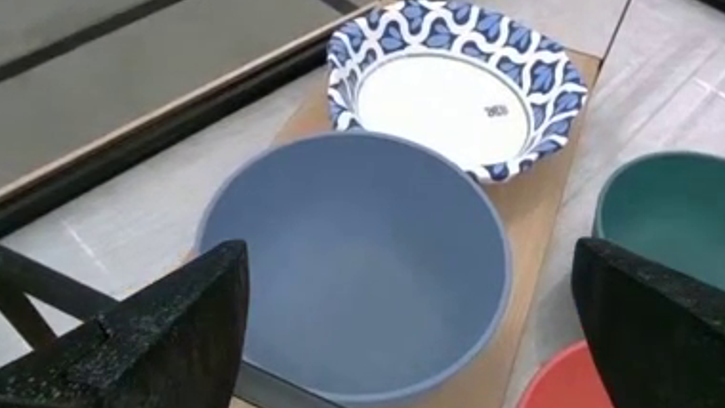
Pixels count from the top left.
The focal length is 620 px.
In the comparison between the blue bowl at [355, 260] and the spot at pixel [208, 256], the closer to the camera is the spot at pixel [208, 256].
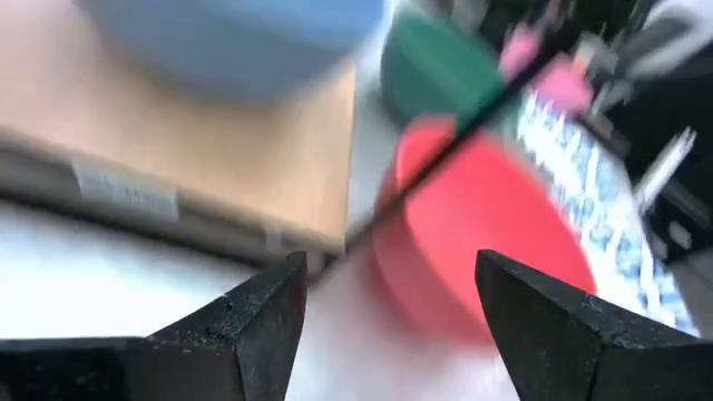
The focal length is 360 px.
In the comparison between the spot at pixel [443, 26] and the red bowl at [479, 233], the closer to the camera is the red bowl at [479, 233].
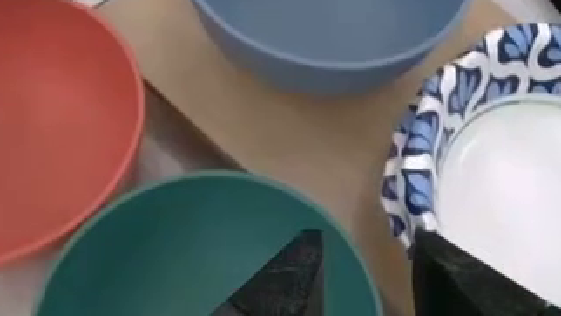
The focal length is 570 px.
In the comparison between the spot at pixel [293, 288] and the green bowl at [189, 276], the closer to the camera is the spot at pixel [293, 288].
